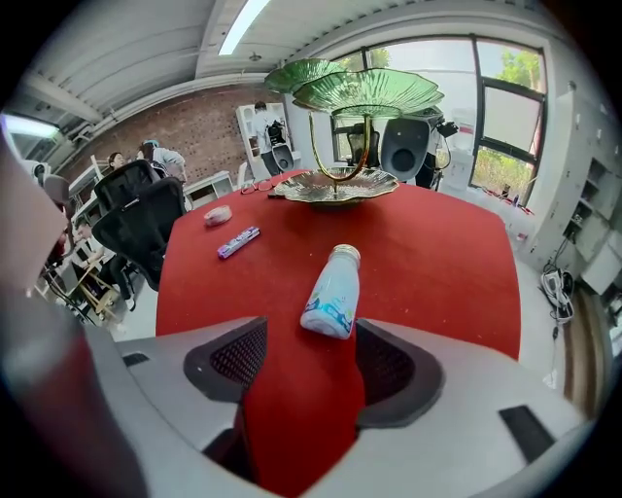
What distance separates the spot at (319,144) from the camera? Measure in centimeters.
290.3 centimeters
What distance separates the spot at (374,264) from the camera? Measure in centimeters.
16.2 centimeters
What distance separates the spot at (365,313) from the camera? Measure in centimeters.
12.0 centimeters
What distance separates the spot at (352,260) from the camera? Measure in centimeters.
13.6 centimeters
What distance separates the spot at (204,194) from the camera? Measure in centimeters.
255.5 centimeters
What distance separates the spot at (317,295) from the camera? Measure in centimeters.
10.6 centimeters
